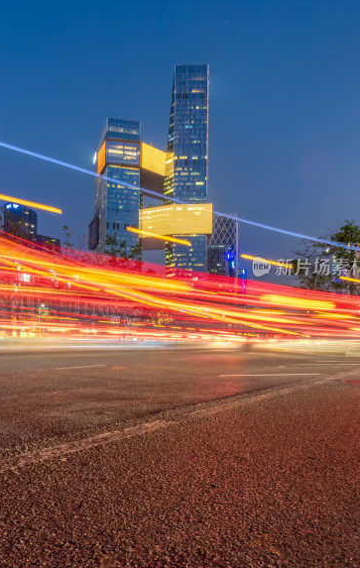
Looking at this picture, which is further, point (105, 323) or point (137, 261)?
point (137, 261)

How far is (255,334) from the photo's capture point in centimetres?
4126

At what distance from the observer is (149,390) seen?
29.2 feet

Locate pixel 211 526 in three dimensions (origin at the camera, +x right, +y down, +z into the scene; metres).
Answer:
(0.18, 1.39, 3.04)

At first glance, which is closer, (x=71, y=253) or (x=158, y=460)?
(x=158, y=460)

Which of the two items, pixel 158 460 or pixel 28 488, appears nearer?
pixel 28 488

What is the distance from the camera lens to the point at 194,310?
52.1m

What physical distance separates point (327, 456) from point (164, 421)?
1993mm

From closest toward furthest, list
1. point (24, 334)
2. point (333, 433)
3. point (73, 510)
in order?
1. point (73, 510)
2. point (333, 433)
3. point (24, 334)

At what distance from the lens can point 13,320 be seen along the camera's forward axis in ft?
110

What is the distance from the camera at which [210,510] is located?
3312 millimetres

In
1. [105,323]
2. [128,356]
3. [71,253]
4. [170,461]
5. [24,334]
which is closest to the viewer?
[170,461]

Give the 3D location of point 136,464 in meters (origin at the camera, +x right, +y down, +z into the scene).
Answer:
(-0.36, 1.48, 4.30)

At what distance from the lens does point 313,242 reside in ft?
191

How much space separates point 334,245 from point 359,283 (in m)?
4.64

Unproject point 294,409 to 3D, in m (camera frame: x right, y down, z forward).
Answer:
(1.57, 1.74, 7.38)

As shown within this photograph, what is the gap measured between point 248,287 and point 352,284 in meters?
17.6

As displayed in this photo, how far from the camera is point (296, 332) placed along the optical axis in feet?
149

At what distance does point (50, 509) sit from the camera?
10.5 ft

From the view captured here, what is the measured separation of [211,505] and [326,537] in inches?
29.6

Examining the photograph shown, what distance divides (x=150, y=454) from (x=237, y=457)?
77cm

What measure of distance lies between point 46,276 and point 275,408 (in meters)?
27.3

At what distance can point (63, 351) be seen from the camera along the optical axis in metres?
19.4
